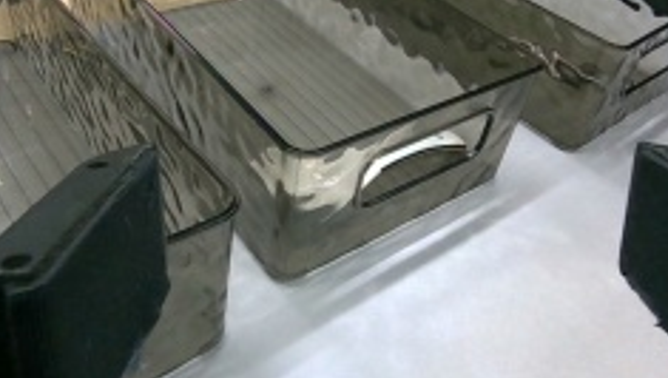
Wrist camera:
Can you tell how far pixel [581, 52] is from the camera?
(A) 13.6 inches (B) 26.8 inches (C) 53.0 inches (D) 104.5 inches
(A) 13.6 inches
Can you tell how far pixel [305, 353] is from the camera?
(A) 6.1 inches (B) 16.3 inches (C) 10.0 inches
(C) 10.0 inches
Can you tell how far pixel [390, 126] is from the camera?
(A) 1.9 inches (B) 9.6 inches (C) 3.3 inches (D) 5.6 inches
(B) 9.6 inches
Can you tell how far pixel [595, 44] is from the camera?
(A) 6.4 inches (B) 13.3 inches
(B) 13.3 inches
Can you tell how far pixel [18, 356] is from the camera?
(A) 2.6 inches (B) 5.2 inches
(A) 2.6 inches
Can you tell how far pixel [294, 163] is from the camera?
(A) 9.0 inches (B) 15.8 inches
(A) 9.0 inches
